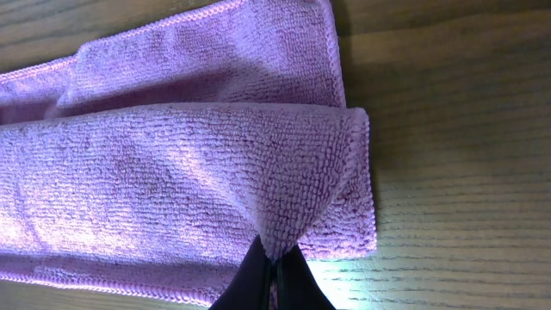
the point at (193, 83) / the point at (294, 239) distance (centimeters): 9
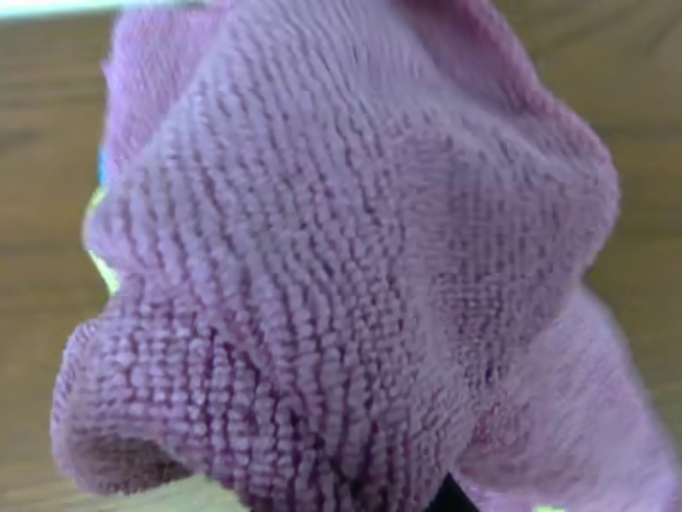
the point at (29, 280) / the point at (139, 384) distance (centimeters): 20
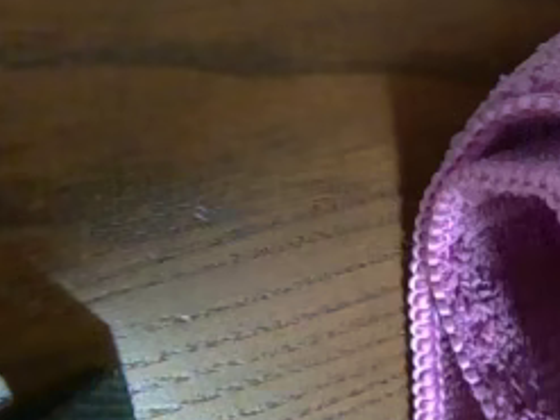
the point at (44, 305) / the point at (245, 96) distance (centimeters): 4
